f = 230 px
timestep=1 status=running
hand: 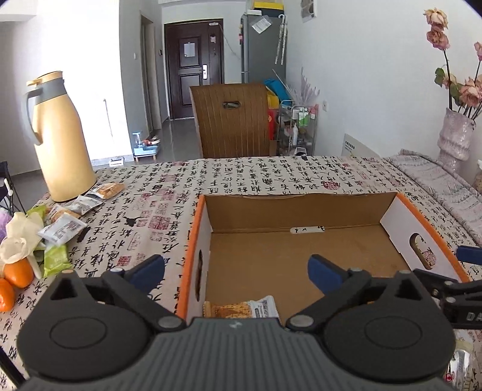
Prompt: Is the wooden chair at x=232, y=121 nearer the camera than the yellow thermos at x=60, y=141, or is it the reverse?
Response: the yellow thermos

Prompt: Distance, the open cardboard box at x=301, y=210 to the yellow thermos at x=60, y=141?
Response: 522 mm

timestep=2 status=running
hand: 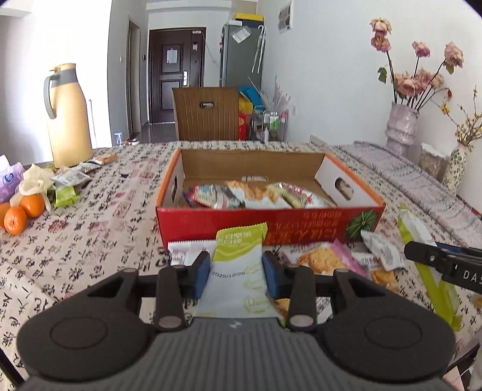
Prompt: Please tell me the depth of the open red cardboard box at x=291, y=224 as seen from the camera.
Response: 285 mm

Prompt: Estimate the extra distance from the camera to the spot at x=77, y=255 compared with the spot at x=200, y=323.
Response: 199 mm

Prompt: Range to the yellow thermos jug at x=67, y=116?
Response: 470 mm

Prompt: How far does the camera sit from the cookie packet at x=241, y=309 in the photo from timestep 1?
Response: 213 mm

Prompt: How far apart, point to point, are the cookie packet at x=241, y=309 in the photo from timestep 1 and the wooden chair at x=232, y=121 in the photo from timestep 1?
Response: 1001 mm

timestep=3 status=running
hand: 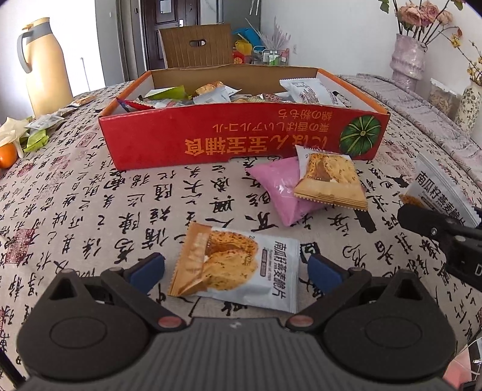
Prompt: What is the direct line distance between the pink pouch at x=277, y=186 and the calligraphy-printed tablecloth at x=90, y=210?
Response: 183 mm

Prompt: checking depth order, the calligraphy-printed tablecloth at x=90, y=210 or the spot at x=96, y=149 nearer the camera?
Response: the calligraphy-printed tablecloth at x=90, y=210

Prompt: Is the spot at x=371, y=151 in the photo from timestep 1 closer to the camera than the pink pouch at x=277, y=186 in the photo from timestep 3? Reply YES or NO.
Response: NO

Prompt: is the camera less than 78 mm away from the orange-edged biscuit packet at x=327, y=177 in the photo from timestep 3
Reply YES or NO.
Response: NO

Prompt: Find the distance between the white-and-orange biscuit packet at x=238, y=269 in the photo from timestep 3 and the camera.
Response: 137 mm

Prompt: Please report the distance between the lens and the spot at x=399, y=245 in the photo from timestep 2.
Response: 320 mm

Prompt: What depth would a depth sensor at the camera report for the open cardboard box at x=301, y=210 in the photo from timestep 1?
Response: 334 mm

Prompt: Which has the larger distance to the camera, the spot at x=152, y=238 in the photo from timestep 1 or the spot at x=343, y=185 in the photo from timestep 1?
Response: the spot at x=343, y=185 in the photo from timestep 1

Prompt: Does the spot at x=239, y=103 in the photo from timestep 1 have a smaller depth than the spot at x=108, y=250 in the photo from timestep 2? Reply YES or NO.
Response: NO

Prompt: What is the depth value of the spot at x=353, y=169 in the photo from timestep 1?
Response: 560 mm

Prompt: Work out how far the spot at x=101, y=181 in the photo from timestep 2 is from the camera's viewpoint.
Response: 459 mm

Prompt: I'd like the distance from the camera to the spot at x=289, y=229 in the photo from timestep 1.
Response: 352 mm

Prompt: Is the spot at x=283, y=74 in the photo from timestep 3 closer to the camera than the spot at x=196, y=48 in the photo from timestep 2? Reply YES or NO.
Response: YES

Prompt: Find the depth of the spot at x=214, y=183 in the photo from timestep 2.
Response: 470 mm

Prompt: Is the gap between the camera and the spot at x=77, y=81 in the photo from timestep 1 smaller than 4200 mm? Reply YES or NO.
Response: YES

